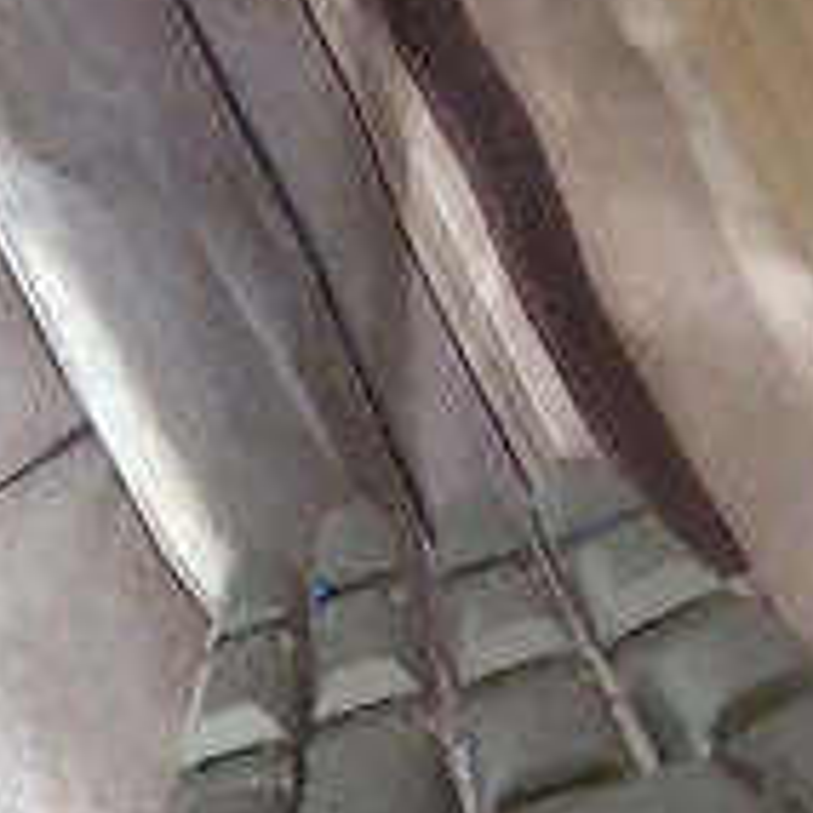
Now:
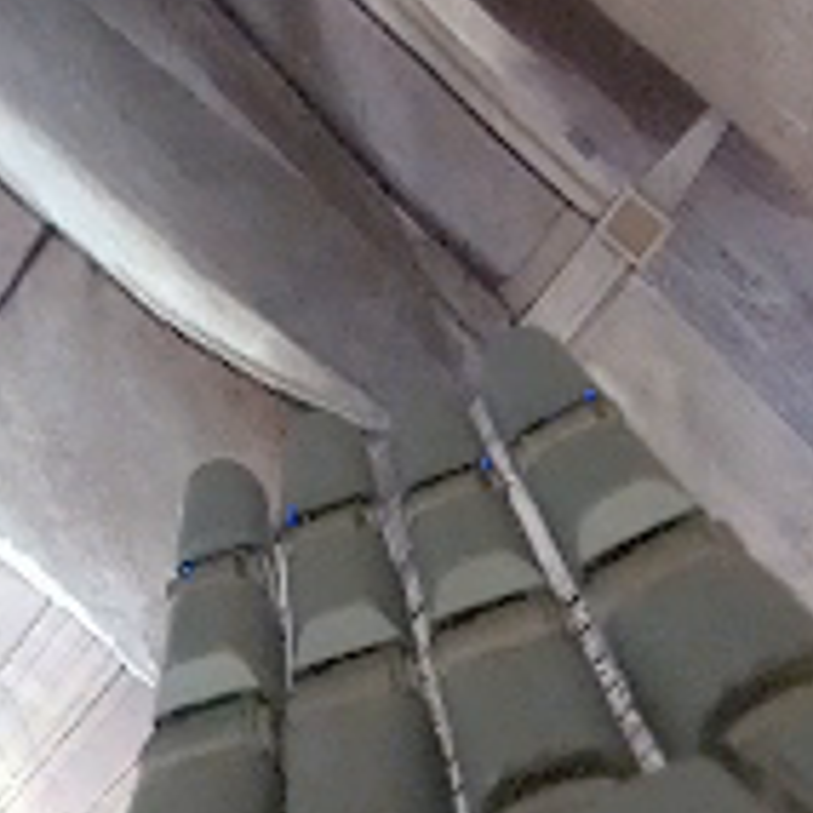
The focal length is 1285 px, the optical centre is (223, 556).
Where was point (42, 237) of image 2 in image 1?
[77, 434]
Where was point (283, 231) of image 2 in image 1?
[309, 522]
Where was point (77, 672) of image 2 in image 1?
out of view
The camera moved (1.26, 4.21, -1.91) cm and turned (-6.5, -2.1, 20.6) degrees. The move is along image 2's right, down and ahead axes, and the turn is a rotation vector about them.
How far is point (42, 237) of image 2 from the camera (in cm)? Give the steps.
Match in image 1: (77, 434)
Lens distortion: small, but non-square pixels can throw off triangulation
Depth ≈ 58.9 cm
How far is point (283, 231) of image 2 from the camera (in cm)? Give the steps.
Match in image 1: (309, 522)
Lens distortion: small, but non-square pixels can throw off triangulation
Depth ≈ 58.9 cm
